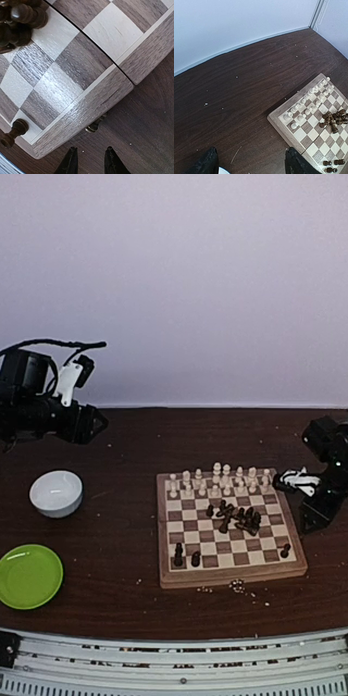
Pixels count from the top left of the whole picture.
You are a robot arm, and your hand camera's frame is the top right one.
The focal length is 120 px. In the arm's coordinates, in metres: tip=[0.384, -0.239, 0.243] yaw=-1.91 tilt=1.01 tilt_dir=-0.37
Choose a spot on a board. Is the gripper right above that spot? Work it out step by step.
Board: pixel (294, 97)
Spot straight below the gripper: (247, 159)
Gap right in the picture ~ 0.143 m
Gap up in the picture ~ 0.175 m
Picture right, in the arm's axes = (cos(yaw), sin(yaw)) = (cos(-1.91), sin(-1.91)) = (-0.333, -0.943)
Picture up, in the arm's axes = (-sin(yaw), cos(yaw)) = (0.943, -0.333)
Move = gap right * picture right + gap up * picture up = 0.143 * (-0.333, -0.943) + 0.175 * (0.943, -0.333) = (0.117, -0.193) m
Goal = tip + move = (0.384, -0.239) + (0.117, -0.193) = (0.501, -0.432) m
Distance to move = sqrt(0.117**2 + (-0.193)**2) = 0.226 m
Lined up (within 0.02 m)? 0.226 >= 0.02, so no
